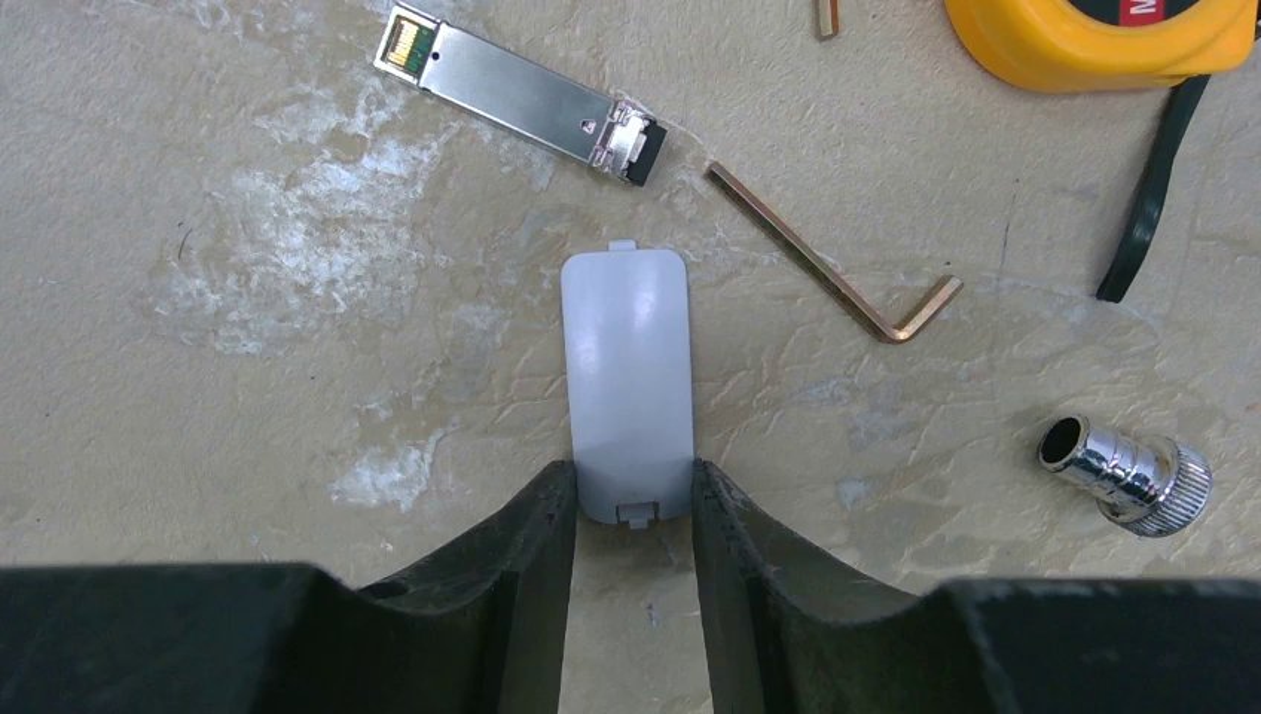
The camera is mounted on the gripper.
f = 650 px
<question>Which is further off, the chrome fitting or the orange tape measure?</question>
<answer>the chrome fitting</answer>
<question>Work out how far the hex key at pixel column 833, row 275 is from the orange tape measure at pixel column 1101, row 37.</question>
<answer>2.5 in</answer>
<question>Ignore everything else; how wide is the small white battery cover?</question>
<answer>1.1 in</answer>
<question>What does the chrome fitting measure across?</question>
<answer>0.8 in</answer>
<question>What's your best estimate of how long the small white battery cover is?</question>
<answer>2.6 in</answer>
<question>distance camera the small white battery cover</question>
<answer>5.6 in</answer>
